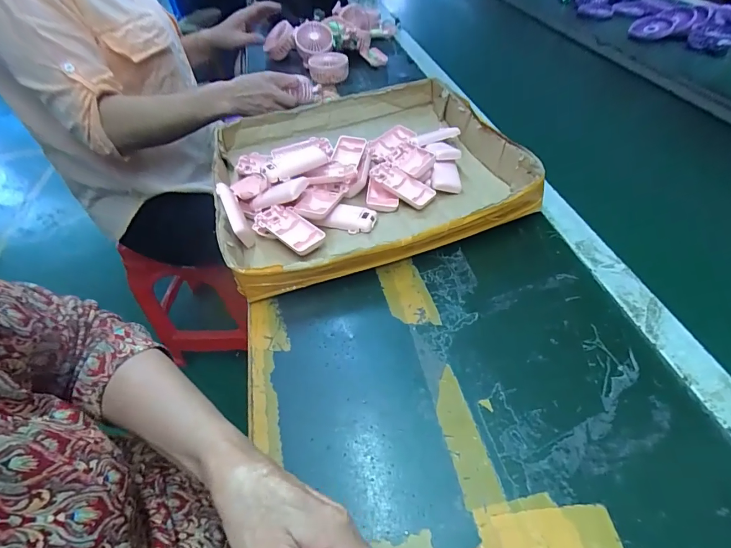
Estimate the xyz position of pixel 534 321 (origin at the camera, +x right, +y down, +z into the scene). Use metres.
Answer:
(0.180, 0.051, 0.416)

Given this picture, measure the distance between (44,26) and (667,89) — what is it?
109.5 centimetres

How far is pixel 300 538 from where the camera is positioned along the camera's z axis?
8.79 inches

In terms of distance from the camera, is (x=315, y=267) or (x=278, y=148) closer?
(x=315, y=267)

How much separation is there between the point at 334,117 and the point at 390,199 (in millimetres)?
264

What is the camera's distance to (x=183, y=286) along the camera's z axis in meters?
1.486

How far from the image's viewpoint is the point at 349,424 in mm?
353

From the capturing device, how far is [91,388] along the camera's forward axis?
0.303 meters

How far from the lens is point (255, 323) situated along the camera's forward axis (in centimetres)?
44.0

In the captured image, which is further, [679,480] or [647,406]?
[647,406]

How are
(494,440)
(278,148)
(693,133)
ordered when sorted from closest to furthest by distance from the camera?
(494,440) → (278,148) → (693,133)

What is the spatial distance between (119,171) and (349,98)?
1.543ft

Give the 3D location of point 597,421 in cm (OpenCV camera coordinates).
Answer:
(20.3, 12.9, 34.2)

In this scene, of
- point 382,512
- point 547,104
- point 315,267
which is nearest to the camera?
point 382,512

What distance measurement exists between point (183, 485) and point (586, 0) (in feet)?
5.244

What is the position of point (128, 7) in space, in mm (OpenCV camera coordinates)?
(-415, -467, 684)

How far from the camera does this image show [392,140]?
676mm

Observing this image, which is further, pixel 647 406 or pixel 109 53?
pixel 109 53

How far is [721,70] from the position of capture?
3.061ft

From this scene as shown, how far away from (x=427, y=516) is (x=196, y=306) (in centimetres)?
140.4

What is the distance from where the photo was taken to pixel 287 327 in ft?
1.424

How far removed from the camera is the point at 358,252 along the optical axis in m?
0.428

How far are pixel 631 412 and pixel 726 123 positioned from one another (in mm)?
683
